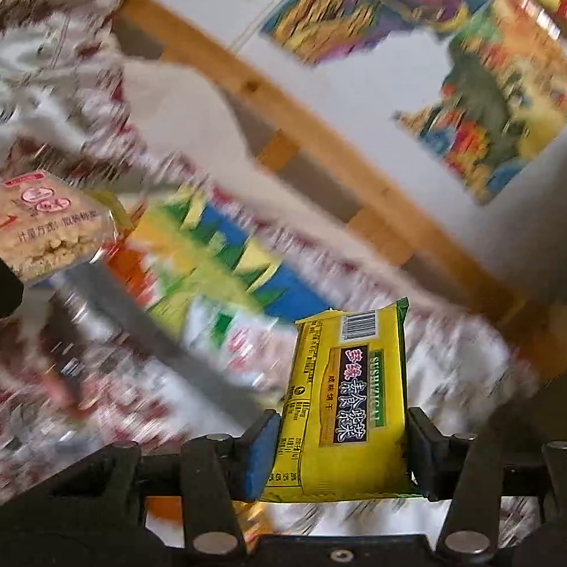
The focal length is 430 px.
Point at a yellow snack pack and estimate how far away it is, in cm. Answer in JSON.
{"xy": [342, 447], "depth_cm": 12.6}
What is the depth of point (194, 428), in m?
0.261
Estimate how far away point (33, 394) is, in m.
0.202
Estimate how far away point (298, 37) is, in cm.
61.0
